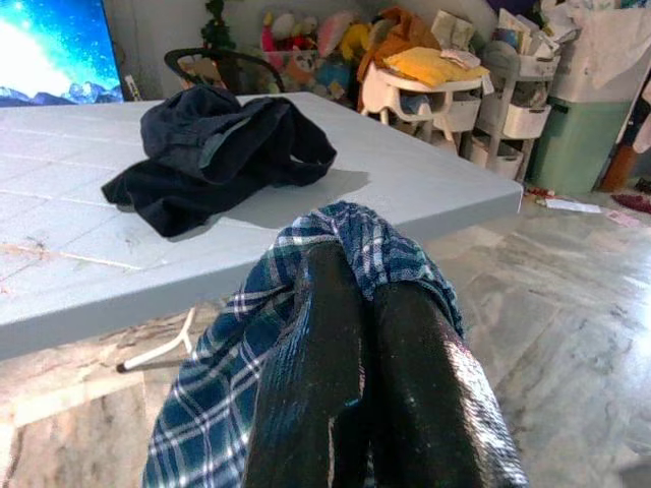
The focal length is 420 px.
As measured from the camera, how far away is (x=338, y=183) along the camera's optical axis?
643 mm

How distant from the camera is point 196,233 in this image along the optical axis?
49.2 cm

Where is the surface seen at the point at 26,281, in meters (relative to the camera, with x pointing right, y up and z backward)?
(-0.298, -0.037, -0.402)

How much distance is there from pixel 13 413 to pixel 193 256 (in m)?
0.960

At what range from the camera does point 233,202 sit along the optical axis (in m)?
0.541

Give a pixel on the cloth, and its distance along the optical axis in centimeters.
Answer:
[235,406], 12.3 centimeters

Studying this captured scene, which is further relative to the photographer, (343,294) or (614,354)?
(614,354)

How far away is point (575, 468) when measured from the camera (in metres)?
1.006

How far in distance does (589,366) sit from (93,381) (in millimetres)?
1457

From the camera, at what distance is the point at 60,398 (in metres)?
1.072

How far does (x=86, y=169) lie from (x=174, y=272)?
34.7 centimetres

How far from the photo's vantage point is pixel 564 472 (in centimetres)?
99.6

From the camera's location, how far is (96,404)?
1060 millimetres

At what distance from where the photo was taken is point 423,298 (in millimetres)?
73

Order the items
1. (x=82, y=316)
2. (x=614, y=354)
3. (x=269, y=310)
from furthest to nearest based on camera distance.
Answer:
(x=614, y=354)
(x=82, y=316)
(x=269, y=310)

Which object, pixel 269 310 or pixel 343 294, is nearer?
pixel 343 294

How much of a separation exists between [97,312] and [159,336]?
3.121 ft

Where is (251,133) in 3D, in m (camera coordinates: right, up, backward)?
(-0.098, 0.139, -0.518)
